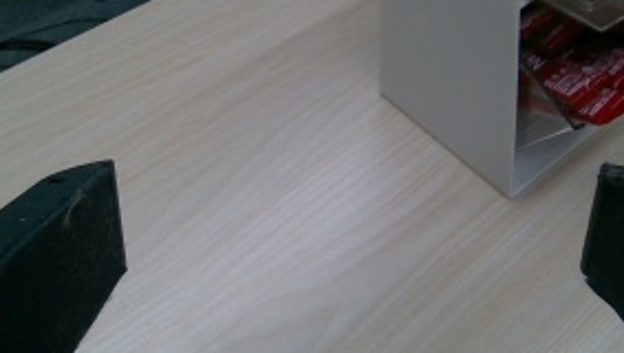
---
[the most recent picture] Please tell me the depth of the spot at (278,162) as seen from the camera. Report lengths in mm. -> 340 mm
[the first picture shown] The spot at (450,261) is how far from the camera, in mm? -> 286 mm
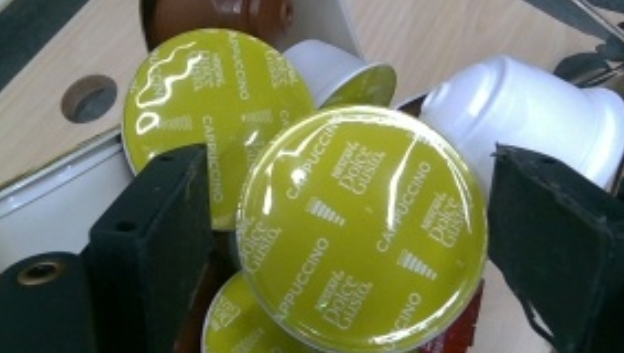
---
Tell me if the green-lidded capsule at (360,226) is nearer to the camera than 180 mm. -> yes
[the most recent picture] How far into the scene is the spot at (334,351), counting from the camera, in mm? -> 84 mm
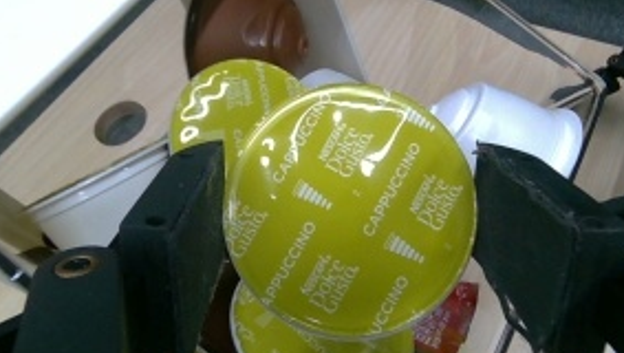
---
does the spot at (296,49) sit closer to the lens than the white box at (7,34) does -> no
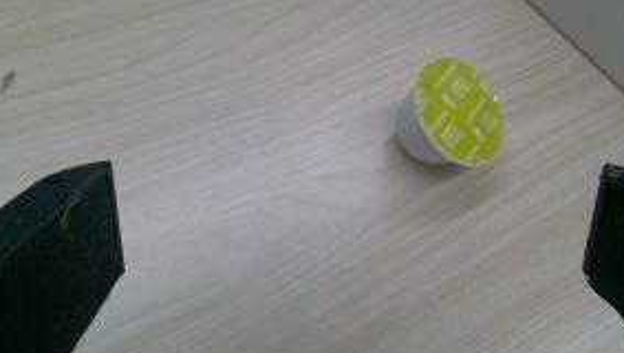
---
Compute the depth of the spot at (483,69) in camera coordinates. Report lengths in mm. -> 283 mm
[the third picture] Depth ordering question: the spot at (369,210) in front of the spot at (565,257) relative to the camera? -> no
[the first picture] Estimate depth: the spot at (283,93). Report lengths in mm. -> 379 mm
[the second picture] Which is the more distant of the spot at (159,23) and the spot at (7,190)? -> the spot at (159,23)
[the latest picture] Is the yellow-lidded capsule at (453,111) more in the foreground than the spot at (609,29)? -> yes
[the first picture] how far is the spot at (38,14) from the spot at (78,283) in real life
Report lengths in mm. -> 1809 mm
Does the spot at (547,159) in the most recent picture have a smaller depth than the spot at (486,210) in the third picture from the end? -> no
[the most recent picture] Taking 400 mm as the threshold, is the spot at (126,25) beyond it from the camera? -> no
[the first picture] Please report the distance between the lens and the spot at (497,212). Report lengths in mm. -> 300 mm
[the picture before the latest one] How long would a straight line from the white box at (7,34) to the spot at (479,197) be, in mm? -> 115 mm
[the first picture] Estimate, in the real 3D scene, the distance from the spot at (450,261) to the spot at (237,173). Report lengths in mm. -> 154 mm
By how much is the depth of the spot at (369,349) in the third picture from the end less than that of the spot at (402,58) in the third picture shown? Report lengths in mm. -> 103 mm
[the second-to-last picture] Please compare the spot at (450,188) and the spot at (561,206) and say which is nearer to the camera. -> the spot at (561,206)
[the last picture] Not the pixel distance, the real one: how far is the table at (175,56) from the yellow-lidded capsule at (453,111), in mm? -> 156 mm
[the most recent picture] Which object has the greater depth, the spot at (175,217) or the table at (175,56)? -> the table at (175,56)
